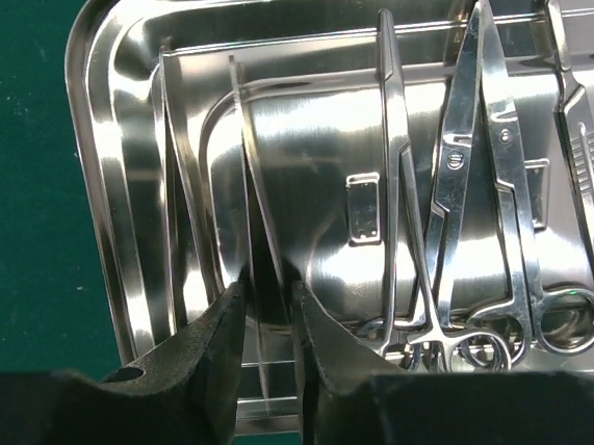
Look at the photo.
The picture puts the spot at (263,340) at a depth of 6.2 inches.
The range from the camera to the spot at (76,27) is 5.0 inches.
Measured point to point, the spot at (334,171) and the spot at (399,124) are 1.1 inches apart.
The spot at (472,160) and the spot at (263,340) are 4.0 inches apart.
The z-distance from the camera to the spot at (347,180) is 5.6 inches.
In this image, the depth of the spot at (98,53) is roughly 5.2 inches.
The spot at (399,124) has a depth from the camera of 5.4 inches.
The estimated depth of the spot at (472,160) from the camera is 5.5 inches.
